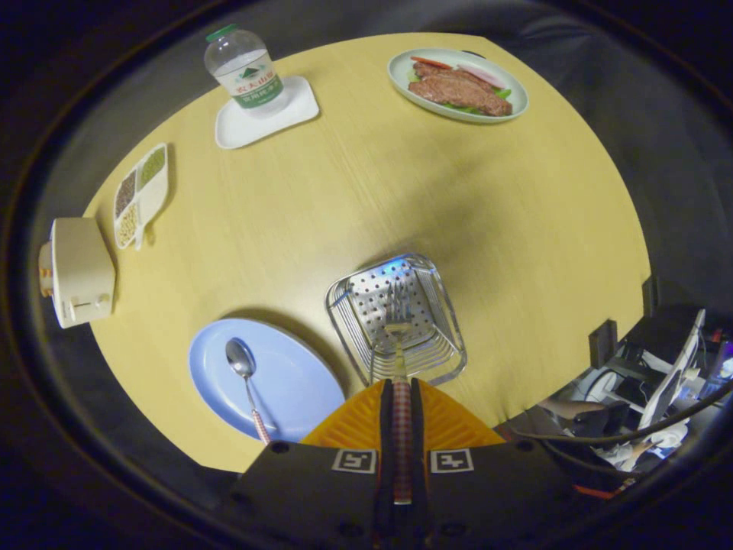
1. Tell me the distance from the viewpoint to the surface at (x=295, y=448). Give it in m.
0.065 m
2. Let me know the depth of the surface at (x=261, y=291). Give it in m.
0.264 m
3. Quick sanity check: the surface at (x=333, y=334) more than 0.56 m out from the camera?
no
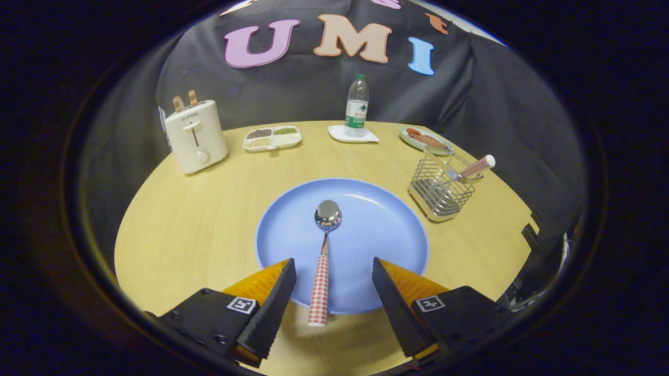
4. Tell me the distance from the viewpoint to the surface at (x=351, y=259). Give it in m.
0.184 m
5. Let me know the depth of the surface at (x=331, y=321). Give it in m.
0.125 m
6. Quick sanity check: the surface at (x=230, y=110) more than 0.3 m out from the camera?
yes
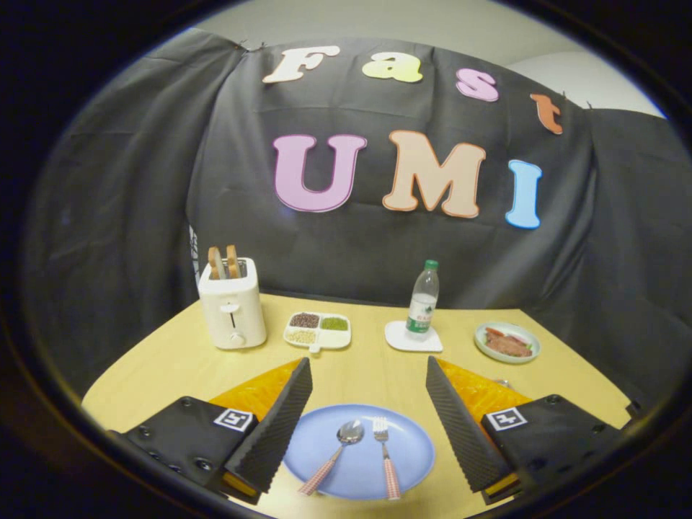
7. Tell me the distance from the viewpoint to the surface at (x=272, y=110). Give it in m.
0.636 m
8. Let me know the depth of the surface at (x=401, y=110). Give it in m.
0.612 m
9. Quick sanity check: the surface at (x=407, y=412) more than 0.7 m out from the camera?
no
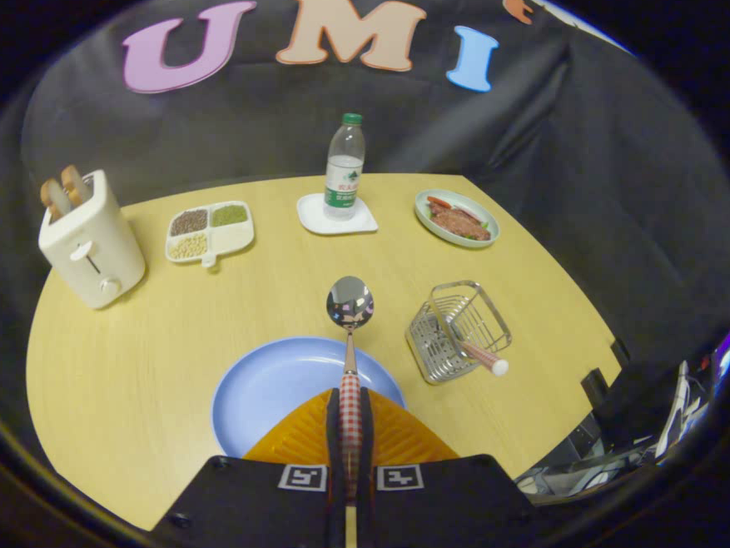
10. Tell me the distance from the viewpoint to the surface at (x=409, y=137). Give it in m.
0.669 m
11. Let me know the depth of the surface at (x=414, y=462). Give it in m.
0.069 m
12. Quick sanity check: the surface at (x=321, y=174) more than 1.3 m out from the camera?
no
